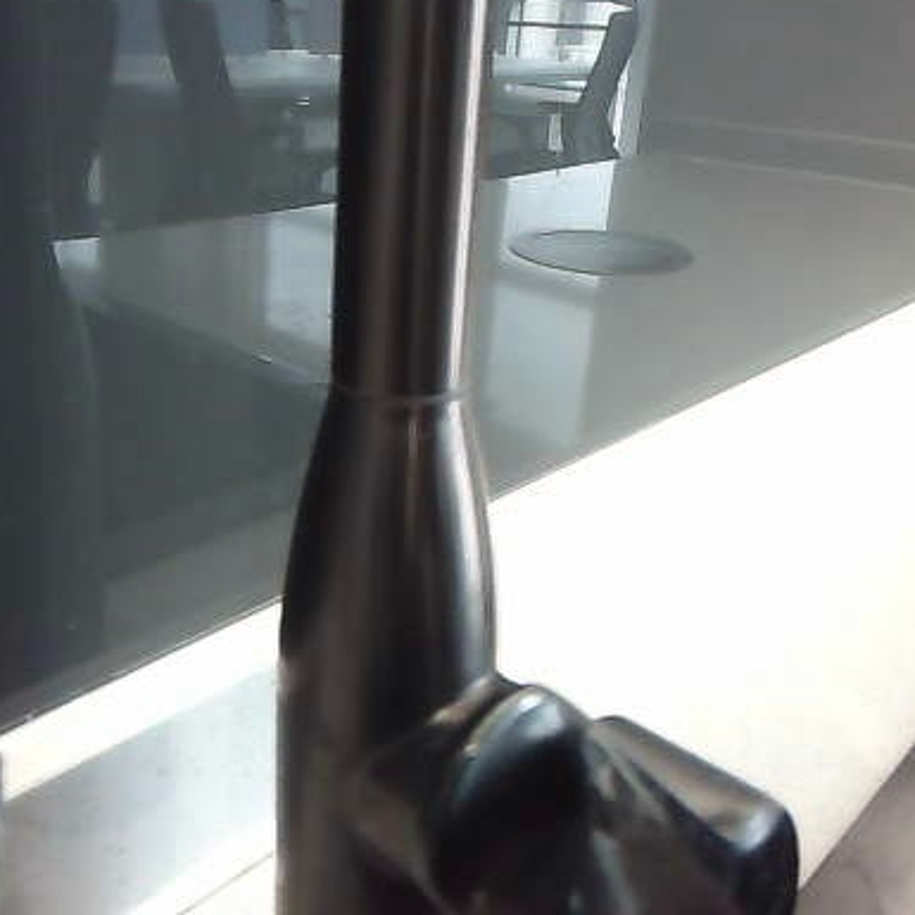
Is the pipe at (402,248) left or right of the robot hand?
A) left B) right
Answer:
B
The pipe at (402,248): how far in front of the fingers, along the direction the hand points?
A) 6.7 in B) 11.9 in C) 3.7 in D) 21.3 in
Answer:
C
